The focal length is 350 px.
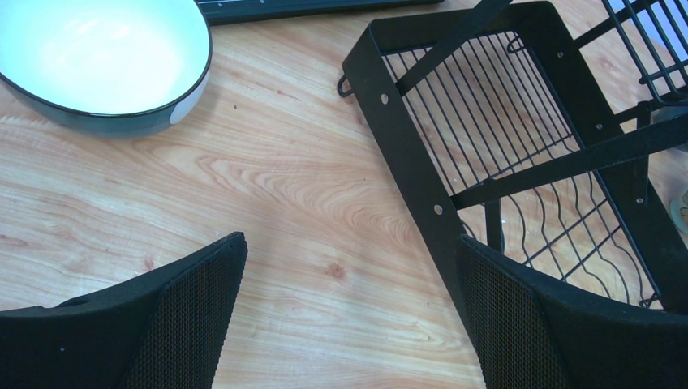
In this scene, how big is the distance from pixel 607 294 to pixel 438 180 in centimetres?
31.3

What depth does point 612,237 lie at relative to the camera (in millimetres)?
434

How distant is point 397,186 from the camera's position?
324 mm

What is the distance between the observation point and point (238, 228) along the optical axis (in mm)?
255

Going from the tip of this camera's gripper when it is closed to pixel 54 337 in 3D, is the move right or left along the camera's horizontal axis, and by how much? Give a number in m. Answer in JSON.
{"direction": "left", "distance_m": 0.045}

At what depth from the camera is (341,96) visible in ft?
1.059

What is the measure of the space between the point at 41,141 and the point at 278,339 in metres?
0.200

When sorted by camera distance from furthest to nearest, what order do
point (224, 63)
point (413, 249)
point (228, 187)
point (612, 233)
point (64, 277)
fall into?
point (612, 233), point (413, 249), point (224, 63), point (228, 187), point (64, 277)

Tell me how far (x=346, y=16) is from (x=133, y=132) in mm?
241

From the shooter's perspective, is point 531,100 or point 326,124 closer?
point 326,124

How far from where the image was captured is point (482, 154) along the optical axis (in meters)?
0.384

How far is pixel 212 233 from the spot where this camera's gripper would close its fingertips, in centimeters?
13.7

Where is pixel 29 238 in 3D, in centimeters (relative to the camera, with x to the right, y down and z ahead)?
(-18.9, 2.4, 20.4)

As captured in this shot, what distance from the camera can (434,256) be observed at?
0.956ft

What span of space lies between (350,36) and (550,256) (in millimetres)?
319

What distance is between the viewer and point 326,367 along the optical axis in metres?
0.255

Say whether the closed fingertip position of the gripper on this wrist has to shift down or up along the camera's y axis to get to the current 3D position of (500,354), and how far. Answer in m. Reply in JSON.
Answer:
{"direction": "down", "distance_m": 0.027}

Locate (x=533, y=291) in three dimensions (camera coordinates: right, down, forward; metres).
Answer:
(0.045, 0.023, 0.085)

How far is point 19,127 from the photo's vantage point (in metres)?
0.215

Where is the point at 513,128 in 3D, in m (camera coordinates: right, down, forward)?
(0.196, -0.083, 0.417)

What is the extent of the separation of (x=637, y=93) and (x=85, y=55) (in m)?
0.751

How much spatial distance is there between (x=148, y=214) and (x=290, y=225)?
3.84 inches

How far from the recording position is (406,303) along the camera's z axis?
0.973 ft

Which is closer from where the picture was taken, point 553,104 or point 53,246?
point 53,246

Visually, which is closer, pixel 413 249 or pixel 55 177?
pixel 55 177

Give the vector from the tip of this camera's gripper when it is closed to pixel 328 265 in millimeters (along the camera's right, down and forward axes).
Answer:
(-17, 35, 127)

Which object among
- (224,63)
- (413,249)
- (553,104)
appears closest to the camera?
(224,63)
